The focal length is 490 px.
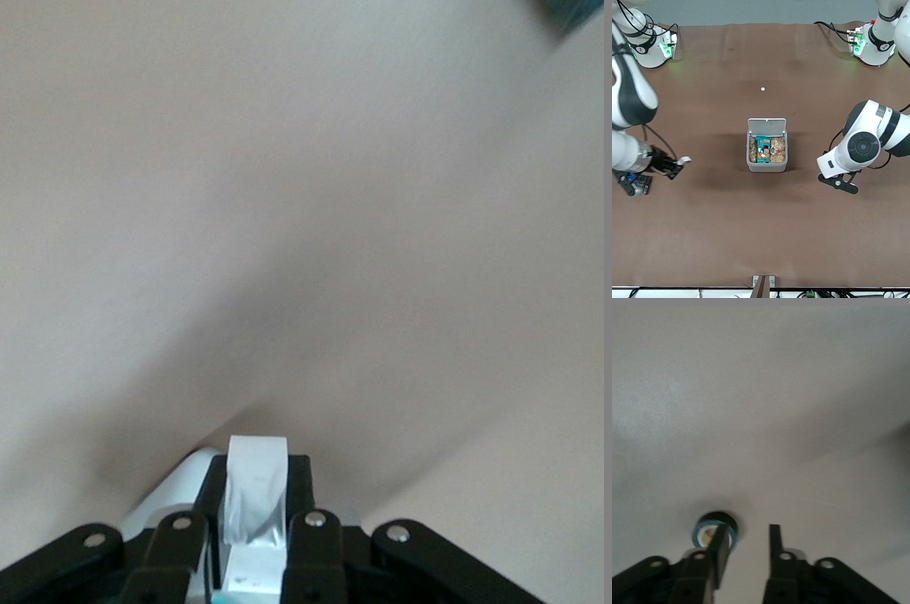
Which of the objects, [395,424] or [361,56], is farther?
[395,424]

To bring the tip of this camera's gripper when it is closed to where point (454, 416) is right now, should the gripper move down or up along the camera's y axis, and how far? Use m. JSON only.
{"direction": "down", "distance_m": 0.035}

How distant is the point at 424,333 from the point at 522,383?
9.2cm

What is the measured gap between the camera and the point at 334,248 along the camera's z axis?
0.355m

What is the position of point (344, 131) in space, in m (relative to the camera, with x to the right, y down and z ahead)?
(0.028, -0.113, 0.323)

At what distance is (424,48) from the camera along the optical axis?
30.1 cm

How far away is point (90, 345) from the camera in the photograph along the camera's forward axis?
1.241 ft

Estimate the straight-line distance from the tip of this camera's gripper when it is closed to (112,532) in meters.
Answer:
0.060

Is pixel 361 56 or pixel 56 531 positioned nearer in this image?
pixel 361 56

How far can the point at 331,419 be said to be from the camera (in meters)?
0.412

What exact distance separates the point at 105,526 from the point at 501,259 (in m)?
0.314

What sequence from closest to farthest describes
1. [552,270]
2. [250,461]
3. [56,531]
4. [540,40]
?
[250,461]
[540,40]
[552,270]
[56,531]

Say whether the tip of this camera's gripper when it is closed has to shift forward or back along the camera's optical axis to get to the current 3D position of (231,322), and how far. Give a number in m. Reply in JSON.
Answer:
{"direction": "forward", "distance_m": 0.212}

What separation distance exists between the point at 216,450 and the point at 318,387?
0.356 ft

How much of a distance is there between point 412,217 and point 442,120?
0.065 metres

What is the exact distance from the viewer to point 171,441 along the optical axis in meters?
0.414

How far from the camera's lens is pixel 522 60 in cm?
30.0

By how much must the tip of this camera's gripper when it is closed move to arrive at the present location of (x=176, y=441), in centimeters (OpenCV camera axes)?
(-9.3, 5.9, 25.1)

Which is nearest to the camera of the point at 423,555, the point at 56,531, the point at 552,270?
the point at 423,555

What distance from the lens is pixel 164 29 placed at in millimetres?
307

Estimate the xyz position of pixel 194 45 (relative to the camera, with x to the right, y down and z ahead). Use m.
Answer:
(-0.069, -0.164, 0.309)

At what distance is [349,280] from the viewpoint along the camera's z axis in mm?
363

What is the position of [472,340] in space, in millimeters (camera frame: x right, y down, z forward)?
(131, 29, 375)

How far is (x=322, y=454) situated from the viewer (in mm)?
427

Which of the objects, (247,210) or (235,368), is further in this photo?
(235,368)

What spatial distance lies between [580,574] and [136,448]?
1.414ft

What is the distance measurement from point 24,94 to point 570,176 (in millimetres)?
368
